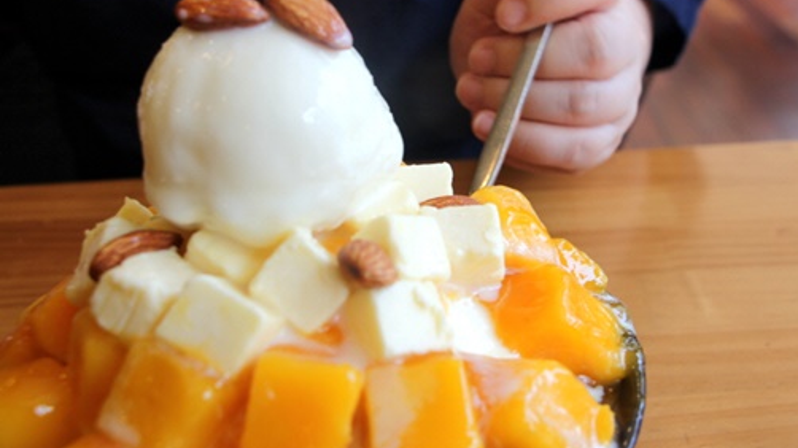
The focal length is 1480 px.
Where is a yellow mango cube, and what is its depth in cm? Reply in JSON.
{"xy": [170, 409], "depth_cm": 33.6}
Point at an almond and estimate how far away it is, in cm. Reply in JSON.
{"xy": [131, 248], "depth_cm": 35.5}
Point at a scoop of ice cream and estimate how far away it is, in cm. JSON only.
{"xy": [263, 131], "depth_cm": 34.7}
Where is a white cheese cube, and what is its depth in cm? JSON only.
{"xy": [218, 324], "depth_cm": 33.8}
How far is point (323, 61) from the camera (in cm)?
35.5
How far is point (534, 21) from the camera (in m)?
0.514
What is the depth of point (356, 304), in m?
0.344
